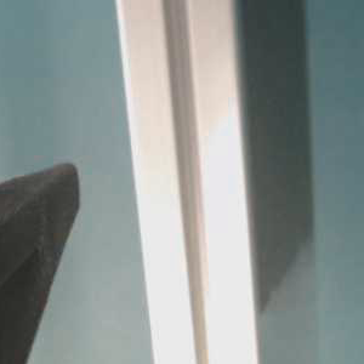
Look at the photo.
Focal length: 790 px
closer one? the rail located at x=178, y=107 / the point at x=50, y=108 the rail located at x=178, y=107
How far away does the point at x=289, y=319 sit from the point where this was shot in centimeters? about 27.7 cm
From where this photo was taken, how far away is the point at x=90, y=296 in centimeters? about 27.8 cm
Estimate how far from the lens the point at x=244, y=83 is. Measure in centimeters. about 25.3 cm
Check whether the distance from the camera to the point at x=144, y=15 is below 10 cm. no
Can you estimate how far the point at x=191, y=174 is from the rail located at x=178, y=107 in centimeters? about 1.9 cm
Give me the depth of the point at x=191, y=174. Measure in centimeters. about 21.2 cm
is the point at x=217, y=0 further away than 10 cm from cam yes
